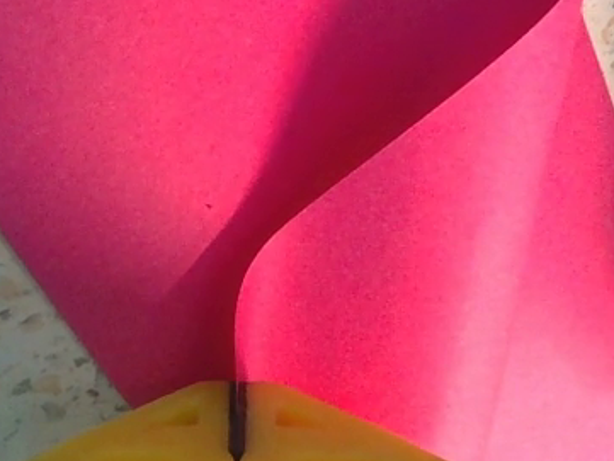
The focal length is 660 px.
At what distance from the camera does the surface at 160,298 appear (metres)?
Around 0.089 metres.
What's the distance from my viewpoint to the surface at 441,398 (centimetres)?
Around 11.1 centimetres.
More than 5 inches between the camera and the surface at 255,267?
No.
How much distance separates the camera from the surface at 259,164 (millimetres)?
Around 91 millimetres.
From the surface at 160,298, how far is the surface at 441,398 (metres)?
Around 0.050 metres.
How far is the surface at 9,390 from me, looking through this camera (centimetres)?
Around 8.3 centimetres.
